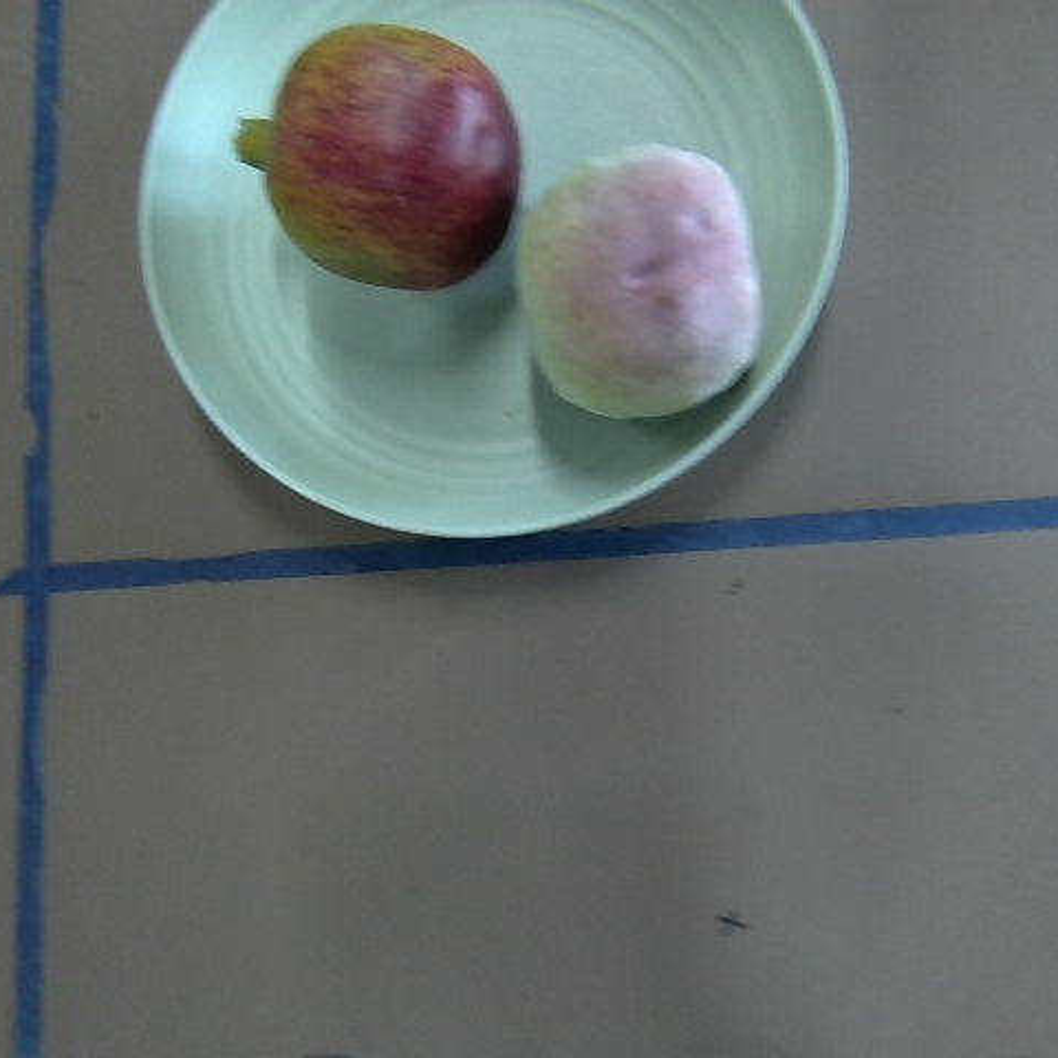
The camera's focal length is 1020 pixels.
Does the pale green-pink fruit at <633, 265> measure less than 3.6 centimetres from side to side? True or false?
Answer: False
